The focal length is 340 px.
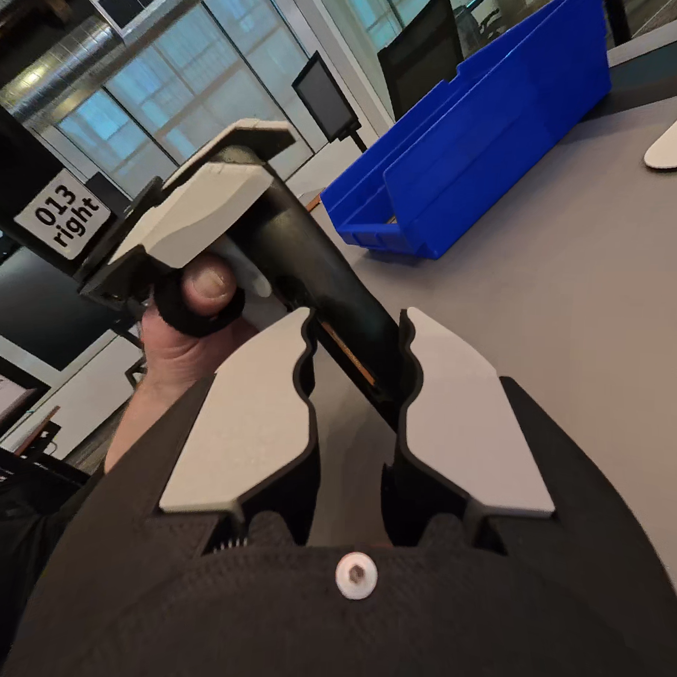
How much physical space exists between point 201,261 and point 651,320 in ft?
0.685

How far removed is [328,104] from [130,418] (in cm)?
183.3

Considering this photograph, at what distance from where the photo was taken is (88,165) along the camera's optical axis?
4189 mm

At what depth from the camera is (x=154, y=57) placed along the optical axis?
414.2cm

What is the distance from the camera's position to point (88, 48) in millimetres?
3397

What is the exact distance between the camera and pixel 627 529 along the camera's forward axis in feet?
0.187

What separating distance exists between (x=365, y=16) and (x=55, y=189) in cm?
583.5

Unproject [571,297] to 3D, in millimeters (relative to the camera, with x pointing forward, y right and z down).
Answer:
(199, 141, -25)

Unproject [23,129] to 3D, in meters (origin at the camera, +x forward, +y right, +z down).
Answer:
(0.177, -0.153, -0.102)

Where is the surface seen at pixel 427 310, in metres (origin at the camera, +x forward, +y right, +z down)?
(0.293, 0.078, -0.025)

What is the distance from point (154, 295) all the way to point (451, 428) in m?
0.137

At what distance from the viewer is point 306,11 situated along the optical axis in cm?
426.6

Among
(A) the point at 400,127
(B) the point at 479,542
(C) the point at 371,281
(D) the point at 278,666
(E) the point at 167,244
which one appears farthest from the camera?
(A) the point at 400,127

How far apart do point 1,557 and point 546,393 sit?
40.2 centimetres

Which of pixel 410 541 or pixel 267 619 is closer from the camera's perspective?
pixel 267 619

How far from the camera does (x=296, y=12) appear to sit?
4.329m

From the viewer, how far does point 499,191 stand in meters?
0.340

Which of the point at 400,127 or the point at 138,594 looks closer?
the point at 138,594

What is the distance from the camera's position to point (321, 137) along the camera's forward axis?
4903mm

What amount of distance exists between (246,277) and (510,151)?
0.310 metres

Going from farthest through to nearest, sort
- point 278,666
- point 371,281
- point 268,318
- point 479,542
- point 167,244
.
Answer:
point 371,281 > point 268,318 > point 167,244 > point 479,542 > point 278,666

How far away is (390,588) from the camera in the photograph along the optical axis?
0.158ft

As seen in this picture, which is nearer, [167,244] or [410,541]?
[167,244]
